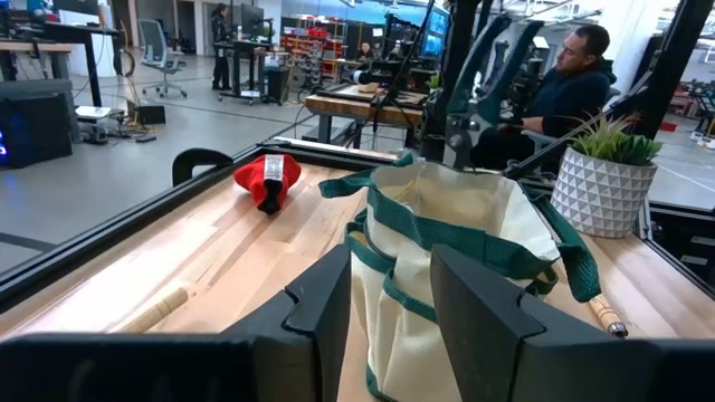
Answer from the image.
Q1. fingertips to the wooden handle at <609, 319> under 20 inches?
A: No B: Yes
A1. B

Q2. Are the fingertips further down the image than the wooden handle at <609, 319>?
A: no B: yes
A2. A

